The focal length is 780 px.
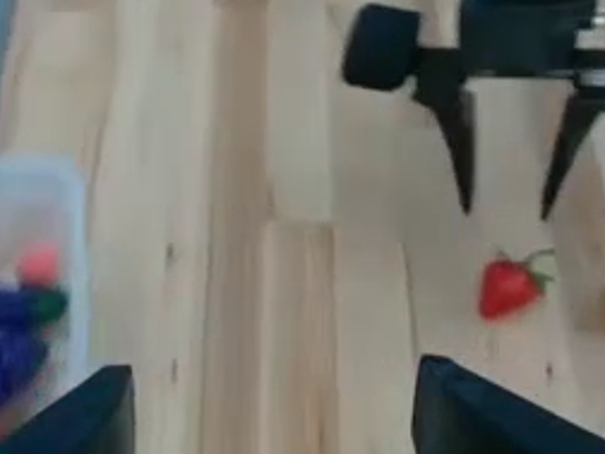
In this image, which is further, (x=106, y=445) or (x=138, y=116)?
(x=138, y=116)

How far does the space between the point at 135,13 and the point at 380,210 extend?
25.0 cm

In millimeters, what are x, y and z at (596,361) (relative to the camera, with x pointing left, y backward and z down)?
(-167, -471, 78)

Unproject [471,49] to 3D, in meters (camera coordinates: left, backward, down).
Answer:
(-0.087, -0.431, -0.094)

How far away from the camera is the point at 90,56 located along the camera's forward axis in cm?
57.0

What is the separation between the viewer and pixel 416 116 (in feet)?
1.839

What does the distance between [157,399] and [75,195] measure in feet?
0.411

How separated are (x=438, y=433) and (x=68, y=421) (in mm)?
45

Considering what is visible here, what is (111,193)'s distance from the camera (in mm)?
506

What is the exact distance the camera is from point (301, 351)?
18.03 inches

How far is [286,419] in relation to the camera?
43.5 cm

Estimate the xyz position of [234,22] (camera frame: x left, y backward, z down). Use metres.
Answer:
(0.054, -0.598, -0.155)

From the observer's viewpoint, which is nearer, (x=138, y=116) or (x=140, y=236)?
(x=140, y=236)

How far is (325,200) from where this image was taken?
517 mm

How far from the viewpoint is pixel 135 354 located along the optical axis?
447mm

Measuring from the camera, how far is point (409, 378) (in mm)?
455

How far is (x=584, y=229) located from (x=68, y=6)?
40.7 centimetres

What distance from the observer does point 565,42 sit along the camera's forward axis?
42.3 centimetres

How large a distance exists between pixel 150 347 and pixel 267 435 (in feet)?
0.284

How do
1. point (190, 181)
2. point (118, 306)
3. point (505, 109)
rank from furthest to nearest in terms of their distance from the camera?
1. point (505, 109)
2. point (190, 181)
3. point (118, 306)

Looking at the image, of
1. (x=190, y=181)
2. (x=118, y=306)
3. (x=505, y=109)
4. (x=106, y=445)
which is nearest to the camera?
(x=106, y=445)

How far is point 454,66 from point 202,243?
182mm

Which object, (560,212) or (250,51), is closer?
(560,212)
